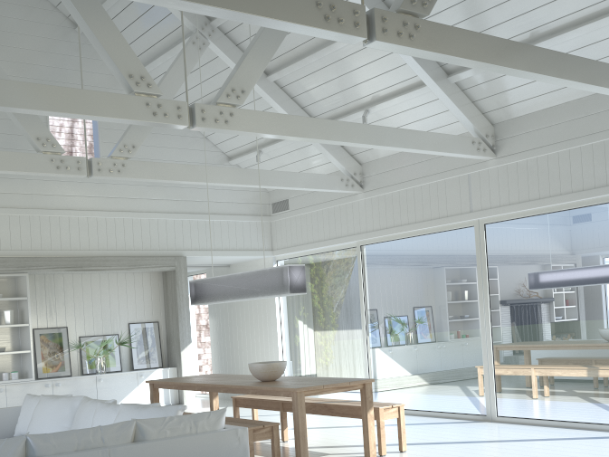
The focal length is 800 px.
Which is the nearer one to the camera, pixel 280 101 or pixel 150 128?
pixel 150 128

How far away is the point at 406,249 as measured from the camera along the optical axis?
10.6m

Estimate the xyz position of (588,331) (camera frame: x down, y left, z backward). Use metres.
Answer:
(1.09, -3.00, -8.43)

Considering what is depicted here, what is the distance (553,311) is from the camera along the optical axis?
8.79 m

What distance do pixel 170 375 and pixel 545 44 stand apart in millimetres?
6871

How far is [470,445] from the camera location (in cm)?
776

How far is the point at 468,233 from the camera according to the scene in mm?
9793

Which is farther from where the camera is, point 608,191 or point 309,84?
point 309,84

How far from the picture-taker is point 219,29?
10.2 meters

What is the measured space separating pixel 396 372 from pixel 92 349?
4345 mm

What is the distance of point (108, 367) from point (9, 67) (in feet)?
14.2

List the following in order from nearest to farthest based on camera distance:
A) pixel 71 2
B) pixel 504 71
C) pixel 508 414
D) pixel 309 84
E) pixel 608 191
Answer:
pixel 504 71 → pixel 71 2 → pixel 608 191 → pixel 508 414 → pixel 309 84

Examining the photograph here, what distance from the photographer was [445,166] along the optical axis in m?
10.1

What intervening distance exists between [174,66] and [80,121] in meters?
5.91

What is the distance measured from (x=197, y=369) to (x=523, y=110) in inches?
343

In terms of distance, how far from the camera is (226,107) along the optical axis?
23.9ft

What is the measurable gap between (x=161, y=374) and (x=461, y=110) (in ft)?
18.8

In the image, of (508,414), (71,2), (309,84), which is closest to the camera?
(71,2)

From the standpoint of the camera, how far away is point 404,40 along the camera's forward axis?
5386 mm

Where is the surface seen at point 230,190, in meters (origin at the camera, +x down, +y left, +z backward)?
(-0.59, 1.17, -12.69)

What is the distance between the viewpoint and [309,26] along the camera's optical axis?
4.91 m

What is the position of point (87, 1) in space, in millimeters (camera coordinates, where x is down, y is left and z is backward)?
(-1810, 1747, -6599)

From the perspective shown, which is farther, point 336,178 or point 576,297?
point 336,178
